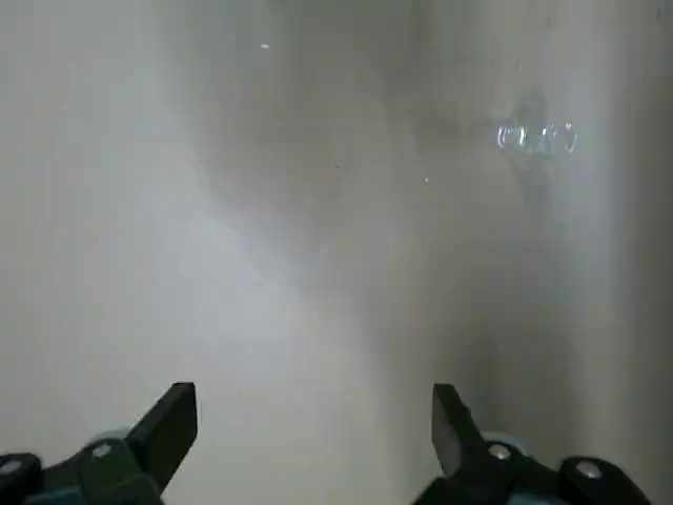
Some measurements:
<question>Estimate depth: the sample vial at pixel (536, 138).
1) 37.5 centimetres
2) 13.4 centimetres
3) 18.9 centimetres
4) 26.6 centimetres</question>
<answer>1</answer>
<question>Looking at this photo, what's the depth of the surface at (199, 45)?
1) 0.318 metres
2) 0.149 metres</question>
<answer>1</answer>
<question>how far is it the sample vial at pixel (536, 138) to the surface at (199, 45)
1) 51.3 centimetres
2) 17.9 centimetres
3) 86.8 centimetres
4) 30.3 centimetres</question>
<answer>4</answer>
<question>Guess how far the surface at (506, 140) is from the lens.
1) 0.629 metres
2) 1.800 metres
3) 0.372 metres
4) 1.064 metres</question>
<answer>3</answer>
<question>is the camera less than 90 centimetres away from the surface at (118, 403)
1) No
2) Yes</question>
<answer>2</answer>
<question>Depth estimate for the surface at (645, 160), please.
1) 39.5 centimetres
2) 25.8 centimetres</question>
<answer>1</answer>
